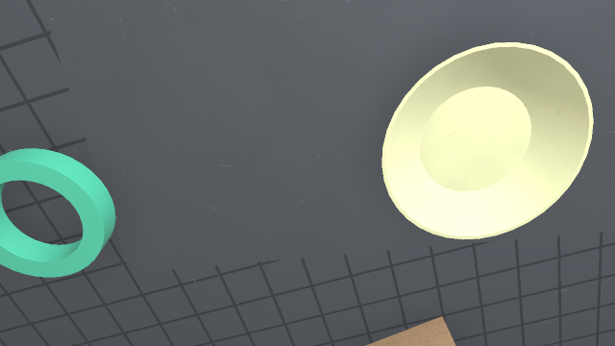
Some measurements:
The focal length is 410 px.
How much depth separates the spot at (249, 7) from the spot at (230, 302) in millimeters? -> About 113 mm.
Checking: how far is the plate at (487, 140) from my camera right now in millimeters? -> About 331 mm.
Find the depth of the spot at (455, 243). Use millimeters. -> About 379 mm.
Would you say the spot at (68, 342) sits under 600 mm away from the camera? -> Yes.
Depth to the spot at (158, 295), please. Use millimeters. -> About 391 mm.
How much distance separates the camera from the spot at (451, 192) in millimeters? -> About 349 mm.
